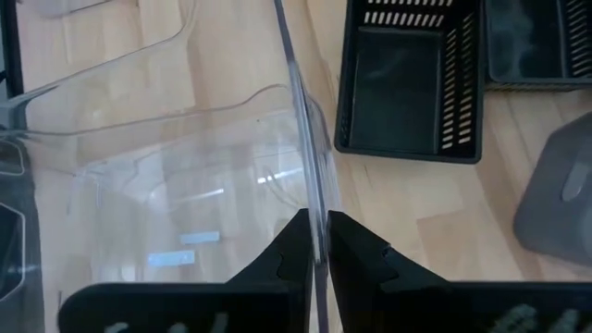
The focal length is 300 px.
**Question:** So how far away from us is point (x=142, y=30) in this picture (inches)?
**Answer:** 13.1 inches

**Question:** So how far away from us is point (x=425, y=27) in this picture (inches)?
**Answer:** 11.7 inches

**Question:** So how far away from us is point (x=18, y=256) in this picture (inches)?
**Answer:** 11.7 inches

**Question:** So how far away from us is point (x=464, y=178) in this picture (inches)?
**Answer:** 11.0 inches

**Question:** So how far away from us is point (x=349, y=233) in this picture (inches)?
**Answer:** 3.3 inches

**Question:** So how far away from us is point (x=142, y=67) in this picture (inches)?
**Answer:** 12.8 inches

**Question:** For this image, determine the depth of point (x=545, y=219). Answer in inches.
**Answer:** 9.1 inches

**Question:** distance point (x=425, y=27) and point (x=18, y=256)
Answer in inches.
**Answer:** 18.6 inches

